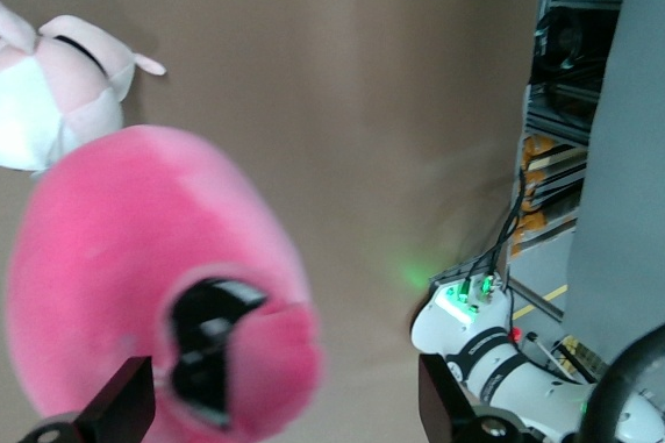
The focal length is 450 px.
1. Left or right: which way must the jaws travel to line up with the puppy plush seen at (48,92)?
left
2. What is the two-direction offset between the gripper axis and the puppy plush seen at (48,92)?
left by 17.7 centimetres; up by 11.6 centimetres
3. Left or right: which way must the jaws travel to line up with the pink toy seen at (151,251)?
left
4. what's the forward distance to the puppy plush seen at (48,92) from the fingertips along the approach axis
17.0 centimetres
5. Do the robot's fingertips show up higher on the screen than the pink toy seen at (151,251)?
nope
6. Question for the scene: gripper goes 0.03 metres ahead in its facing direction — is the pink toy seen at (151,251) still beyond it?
nope
